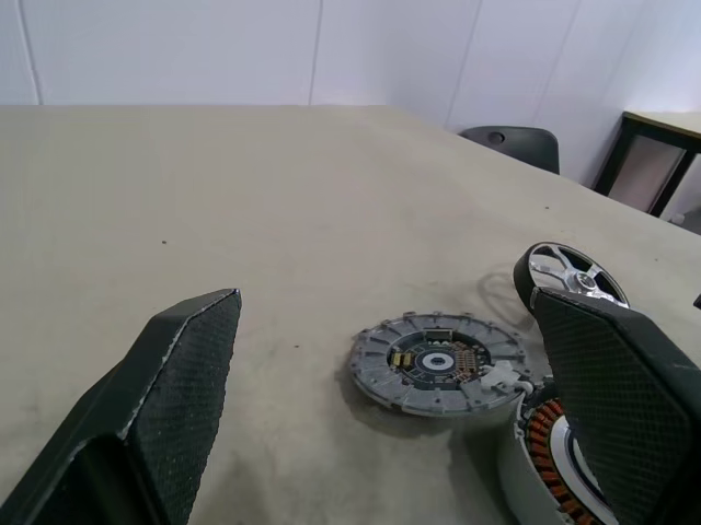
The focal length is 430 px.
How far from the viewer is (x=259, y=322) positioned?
0.241 meters

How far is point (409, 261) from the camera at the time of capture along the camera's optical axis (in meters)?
0.341

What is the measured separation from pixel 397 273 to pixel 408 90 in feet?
2.115

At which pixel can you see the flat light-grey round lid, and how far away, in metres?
[437, 364], 0.222 metres

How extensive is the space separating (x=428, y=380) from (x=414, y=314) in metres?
0.060

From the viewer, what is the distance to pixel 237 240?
31.5 cm

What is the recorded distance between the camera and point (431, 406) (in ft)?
0.605

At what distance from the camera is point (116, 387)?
0.203ft

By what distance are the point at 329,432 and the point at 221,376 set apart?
0.110 metres

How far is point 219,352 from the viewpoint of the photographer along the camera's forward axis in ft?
0.294

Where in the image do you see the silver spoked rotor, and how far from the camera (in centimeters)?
[570,275], 29.6 centimeters

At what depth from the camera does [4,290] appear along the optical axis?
22.0 centimetres

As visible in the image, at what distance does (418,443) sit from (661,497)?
0.449ft

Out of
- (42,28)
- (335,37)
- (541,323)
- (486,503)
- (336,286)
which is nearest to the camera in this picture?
(541,323)

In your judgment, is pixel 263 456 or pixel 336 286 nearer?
pixel 263 456

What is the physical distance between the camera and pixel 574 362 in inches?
3.37

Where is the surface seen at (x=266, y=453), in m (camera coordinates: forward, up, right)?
(0.173, -0.077, -0.035)

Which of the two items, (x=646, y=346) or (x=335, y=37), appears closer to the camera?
(x=646, y=346)

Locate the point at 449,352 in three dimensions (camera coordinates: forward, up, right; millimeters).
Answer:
(232, -48, 53)
